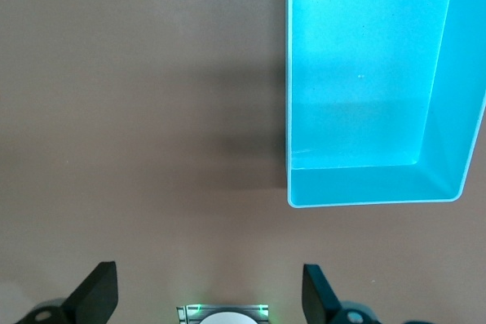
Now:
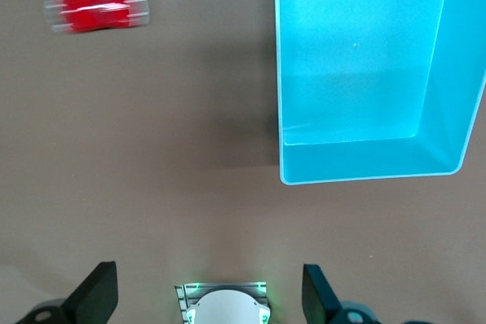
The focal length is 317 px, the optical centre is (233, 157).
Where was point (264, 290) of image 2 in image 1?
[266, 313]
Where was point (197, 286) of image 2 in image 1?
[199, 307]
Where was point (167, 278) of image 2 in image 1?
[169, 299]
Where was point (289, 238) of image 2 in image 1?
[293, 261]
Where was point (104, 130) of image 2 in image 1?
[117, 150]
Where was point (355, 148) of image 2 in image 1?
[359, 173]
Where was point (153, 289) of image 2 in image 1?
[154, 310]
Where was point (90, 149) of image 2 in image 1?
[102, 168]
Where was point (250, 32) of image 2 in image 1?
[261, 61]
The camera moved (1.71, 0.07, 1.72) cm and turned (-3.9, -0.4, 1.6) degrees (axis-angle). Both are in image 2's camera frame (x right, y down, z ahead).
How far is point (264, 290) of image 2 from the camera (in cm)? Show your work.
In image 1: (266, 313)
Lens distortion: small
With the camera's turn undone = (266, 313) rotated by (3.9, 0.4, -1.6) degrees = (271, 286)
Parallax in x = 271 − 264 = 7 px, too small to triangulate
Depth by eye ≈ 68.0 cm
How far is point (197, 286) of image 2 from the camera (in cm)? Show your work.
In image 1: (199, 307)
Lens distortion: small
With the camera's turn undone = (199, 307) rotated by (3.9, 0.4, -1.6) degrees = (206, 282)
Parallax in x = 206 − 197 = 9 px, too small to triangulate
Depth by eye ≈ 68.0 cm
